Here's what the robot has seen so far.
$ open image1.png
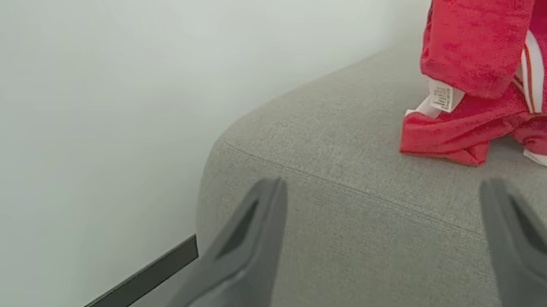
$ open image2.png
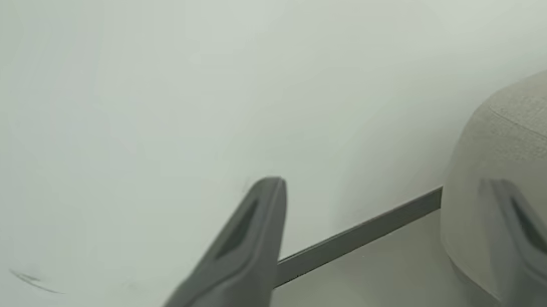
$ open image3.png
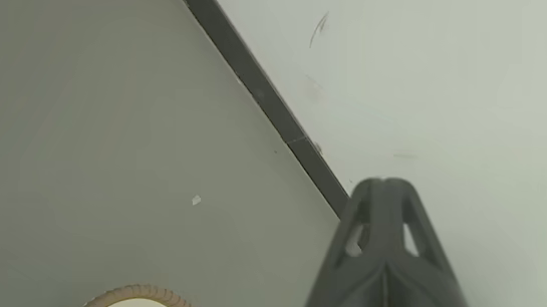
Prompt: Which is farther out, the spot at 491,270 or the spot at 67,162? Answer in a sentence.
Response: That's the spot at 491,270.

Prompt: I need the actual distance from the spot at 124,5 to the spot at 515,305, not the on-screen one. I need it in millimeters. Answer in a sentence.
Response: They're about 914 millimetres apart.

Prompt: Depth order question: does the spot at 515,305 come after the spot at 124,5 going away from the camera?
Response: yes

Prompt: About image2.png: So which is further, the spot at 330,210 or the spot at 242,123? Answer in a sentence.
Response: The spot at 330,210 is the more distant one.

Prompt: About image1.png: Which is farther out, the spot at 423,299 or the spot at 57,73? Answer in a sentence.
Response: My answer is the spot at 57,73.

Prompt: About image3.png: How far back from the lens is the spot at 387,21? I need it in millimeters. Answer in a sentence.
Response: It's roughly 708 millimetres from the lens.

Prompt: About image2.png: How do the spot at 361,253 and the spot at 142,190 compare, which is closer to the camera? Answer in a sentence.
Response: I'd say the spot at 142,190.

